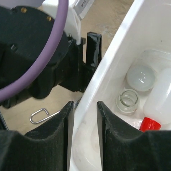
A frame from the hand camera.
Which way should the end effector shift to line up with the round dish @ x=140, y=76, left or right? Horizontally, the round dish @ x=140, y=76 is offset from the gripper to the right.
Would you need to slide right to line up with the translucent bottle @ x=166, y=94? Yes
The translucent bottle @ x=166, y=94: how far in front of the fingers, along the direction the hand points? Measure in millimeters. Moving straight along its axis, the tool tip reaches the level of the translucent bottle @ x=166, y=94 after 94 millimeters.
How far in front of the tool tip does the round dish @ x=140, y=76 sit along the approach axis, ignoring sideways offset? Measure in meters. The approach depth from the fingertips to the round dish @ x=140, y=76 is about 0.151 meters.
